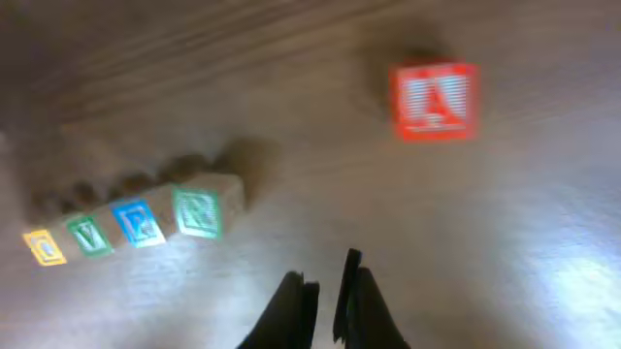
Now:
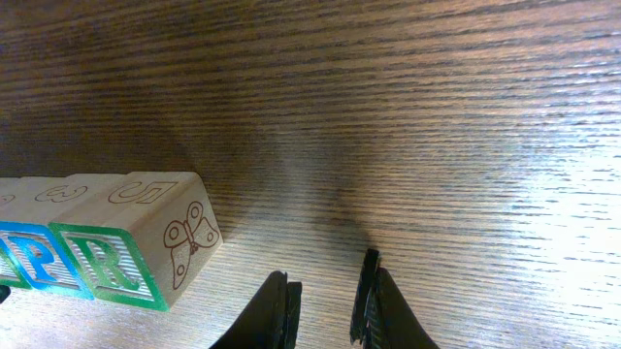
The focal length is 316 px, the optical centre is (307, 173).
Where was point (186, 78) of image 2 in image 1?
[172, 126]
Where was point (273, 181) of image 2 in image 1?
[215, 166]
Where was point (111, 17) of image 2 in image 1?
[140, 108]
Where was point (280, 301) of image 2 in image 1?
on the gripper
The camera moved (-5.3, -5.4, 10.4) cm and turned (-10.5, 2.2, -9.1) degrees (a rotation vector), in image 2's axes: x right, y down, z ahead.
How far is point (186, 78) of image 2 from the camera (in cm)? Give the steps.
Match in image 1: (172, 126)
Lens distortion: small
Without the rotation = (172, 126) rotated by (10.5, -2.2, 9.1) degrees = (164, 39)
Shift in y = 39 − 78 = -39 px
Pixels from centre = 39 − 173 = -134 px
Depth = (focal length × move down − pixels from centre × move ahead) / shift = (316 × (-5.4) − (-134) × 10.4) / (-39) = (-1706.4 − (-1393.6)) / (-39) = -312.8 / (-39) = 8.0 cm
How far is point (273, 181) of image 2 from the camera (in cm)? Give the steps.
Match in image 1: (215, 166)
Lens distortion: small
Without the rotation = (215, 166) rotated by (10.5, -2.2, 9.1) degrees = (206, 91)
Shift in y = 91 − 181 = -90 px
Pixels from centre = 91 − 173 = -82 px
Depth = (focal length × move down − pixels from centre × move ahead) / shift = (316 × (-5.4) − (-82) × 10.4) / (-90) = (-1706.4 − (-852.8)) / (-90) = -853.6 / (-90) = 9.5 cm
